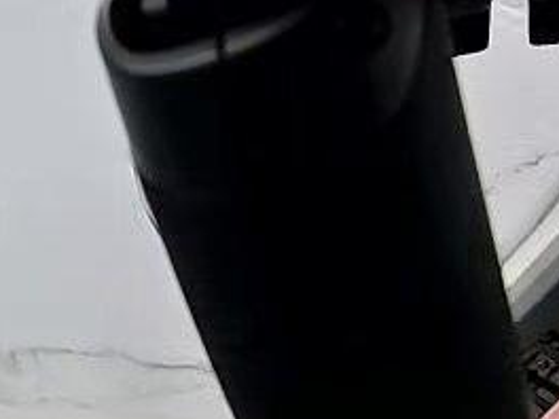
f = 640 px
the spot at x=56, y=85 distance to camera (m): 0.56
the spot at x=189, y=293 distance to camera (m): 0.05
the spot at x=466, y=278 distance to camera (m): 0.05
the spot at x=121, y=248 distance to camera (m): 0.57
the spot at x=100, y=403 distance to camera (m): 0.60
the spot at x=517, y=221 distance to camera (m): 0.53
measured distance the spot at x=100, y=403 to the spot at x=121, y=248 (m): 0.15
